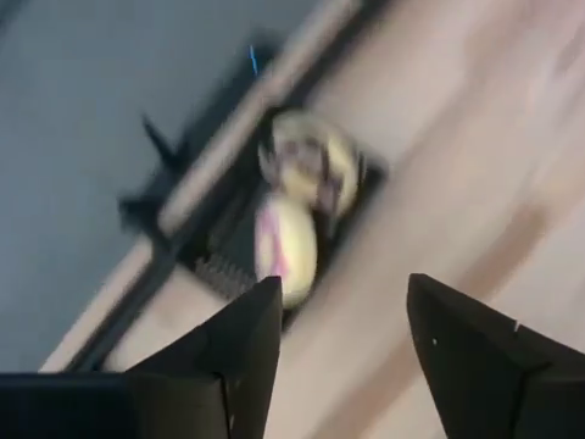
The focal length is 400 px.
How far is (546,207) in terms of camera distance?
0.319 m

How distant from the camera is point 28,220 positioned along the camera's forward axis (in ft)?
4.854

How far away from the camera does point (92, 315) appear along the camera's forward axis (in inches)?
15.04

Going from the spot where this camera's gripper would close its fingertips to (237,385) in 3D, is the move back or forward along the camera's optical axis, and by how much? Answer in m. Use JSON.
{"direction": "back", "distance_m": 0.045}

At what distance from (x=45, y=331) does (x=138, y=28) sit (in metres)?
1.125

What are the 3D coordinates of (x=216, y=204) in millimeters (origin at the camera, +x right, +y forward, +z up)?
(-65, 347, 13)

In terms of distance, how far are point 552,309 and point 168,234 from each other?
326 mm

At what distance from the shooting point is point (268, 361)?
0.087 metres

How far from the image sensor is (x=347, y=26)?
1.160ft

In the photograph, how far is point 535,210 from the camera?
0.320 meters

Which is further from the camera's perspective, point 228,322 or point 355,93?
point 355,93

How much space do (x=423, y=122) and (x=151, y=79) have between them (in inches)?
51.66

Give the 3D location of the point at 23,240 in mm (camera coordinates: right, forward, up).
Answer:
(-975, 1476, -78)

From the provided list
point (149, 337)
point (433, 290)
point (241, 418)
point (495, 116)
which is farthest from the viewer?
point (149, 337)

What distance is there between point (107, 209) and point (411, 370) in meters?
1.329

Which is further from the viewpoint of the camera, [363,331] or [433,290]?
[363,331]

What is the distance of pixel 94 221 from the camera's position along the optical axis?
1423 millimetres

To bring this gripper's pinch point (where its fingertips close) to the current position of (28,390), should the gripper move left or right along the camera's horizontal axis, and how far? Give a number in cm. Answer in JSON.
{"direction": "left", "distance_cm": 3.9}

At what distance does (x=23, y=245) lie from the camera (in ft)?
4.836

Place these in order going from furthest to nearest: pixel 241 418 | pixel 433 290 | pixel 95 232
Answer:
1. pixel 95 232
2. pixel 433 290
3. pixel 241 418

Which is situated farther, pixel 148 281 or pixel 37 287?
pixel 37 287

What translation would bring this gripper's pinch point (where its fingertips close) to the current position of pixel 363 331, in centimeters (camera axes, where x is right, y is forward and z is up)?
(4.7, 23.2, -7.7)

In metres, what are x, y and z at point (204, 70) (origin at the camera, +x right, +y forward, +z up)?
(-0.303, 1.385, 0.516)

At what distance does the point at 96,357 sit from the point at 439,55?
0.424m

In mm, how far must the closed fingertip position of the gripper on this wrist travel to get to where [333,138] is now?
209

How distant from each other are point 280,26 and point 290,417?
126.9 centimetres

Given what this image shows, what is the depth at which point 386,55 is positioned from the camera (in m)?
0.356
